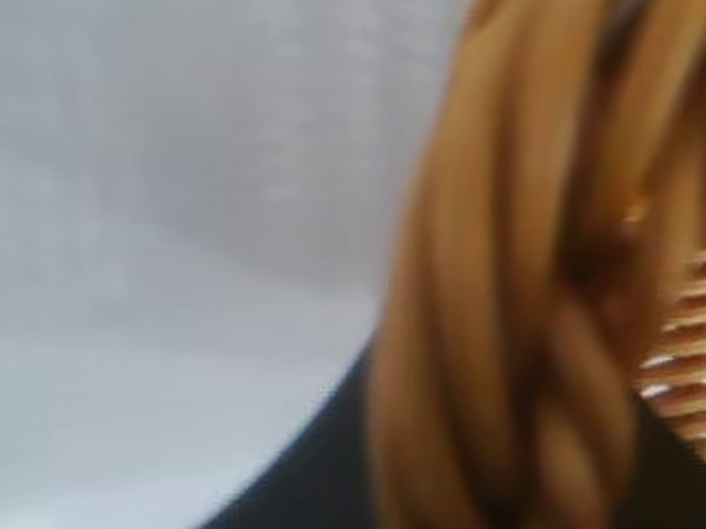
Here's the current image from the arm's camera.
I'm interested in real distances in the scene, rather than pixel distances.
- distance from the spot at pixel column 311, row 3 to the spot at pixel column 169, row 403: 8 cm
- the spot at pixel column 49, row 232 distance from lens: 20 cm
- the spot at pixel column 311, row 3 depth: 19 cm
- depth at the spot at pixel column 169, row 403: 22 cm
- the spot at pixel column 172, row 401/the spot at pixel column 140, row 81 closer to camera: The spot at pixel column 140, row 81
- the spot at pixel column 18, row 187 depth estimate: 19 cm
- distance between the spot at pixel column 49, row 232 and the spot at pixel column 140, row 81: 3 cm
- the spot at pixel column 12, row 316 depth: 21 cm
